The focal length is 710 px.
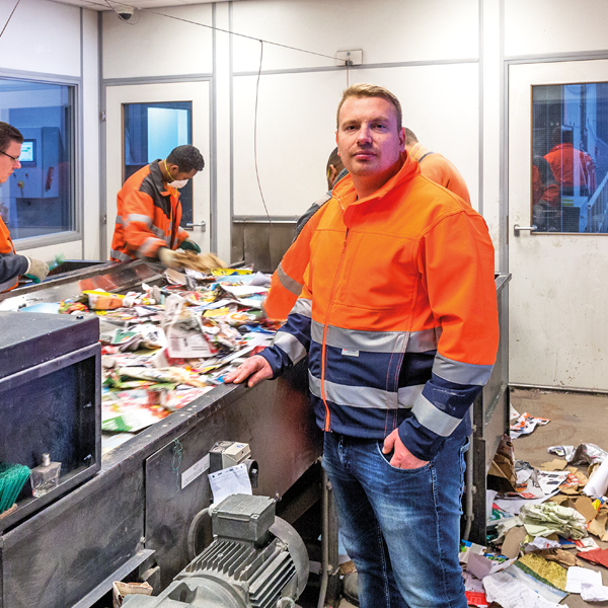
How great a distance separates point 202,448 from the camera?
1.71 m

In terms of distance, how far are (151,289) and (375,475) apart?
1913 mm

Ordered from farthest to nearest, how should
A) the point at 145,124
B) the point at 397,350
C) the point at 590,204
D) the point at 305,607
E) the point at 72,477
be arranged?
the point at 145,124
the point at 590,204
the point at 305,607
the point at 397,350
the point at 72,477

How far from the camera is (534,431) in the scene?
4.37 metres

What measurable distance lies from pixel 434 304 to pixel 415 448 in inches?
13.0

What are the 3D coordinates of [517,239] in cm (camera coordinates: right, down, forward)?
(152, -46, 506)

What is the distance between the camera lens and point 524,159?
4.98 metres

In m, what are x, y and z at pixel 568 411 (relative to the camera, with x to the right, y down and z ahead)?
(1.75, 0.71, 4.68)

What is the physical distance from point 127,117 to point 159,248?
2833mm

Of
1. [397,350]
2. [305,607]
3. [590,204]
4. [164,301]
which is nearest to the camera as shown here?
[397,350]

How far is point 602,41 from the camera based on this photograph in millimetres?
4723

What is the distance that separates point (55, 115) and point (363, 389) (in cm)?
481

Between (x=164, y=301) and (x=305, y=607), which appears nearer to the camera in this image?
(x=305, y=607)

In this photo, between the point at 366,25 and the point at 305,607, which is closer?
the point at 305,607

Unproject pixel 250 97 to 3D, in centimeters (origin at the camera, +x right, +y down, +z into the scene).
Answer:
(-42, -161, 555)

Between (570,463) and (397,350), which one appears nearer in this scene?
(397,350)

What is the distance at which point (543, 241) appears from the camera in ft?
16.4

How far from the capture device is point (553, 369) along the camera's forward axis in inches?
202

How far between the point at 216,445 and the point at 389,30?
4237mm

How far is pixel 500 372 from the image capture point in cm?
358

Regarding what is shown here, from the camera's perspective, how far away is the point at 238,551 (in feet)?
4.70

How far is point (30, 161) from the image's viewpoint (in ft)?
18.4

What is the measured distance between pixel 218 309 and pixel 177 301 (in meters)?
0.22
